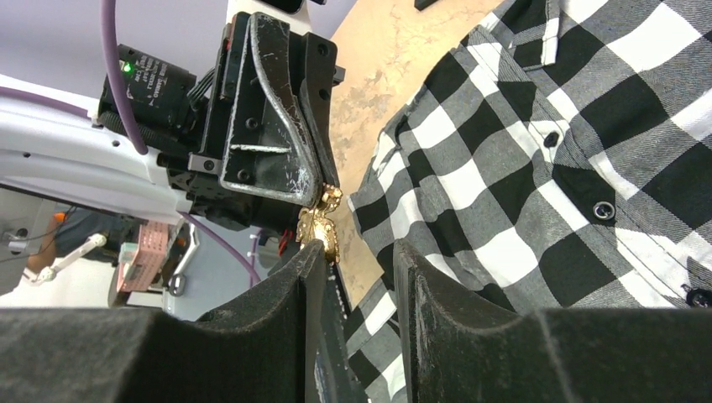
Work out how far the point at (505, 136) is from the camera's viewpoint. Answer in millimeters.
308 mm

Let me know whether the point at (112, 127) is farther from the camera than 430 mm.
nope

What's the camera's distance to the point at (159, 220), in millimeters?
1118 mm

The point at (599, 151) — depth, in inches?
9.6 in

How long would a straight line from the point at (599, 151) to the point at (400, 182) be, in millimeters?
177 mm

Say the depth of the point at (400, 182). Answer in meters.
0.373 m

